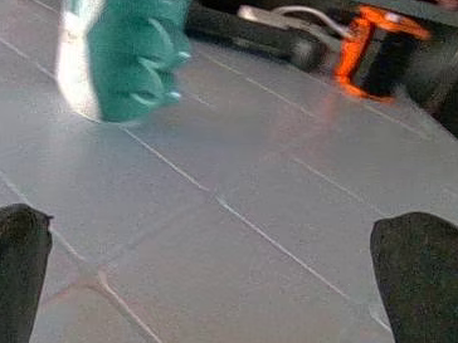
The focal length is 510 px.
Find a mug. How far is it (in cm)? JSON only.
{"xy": [117, 42], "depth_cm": 32.4}
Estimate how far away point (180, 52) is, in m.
0.329
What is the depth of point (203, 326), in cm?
22.9
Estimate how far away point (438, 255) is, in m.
0.080
